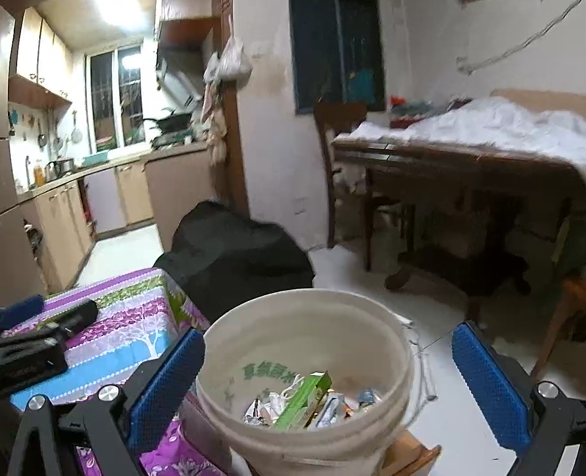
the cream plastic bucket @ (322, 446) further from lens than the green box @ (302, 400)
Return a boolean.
false
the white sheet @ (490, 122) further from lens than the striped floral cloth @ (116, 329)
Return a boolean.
true
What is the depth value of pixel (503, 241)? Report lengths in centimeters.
110.5 cm
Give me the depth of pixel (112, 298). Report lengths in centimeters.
57.5 cm
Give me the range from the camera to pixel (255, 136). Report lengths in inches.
63.5 in
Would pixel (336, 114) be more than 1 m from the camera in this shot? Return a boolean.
true
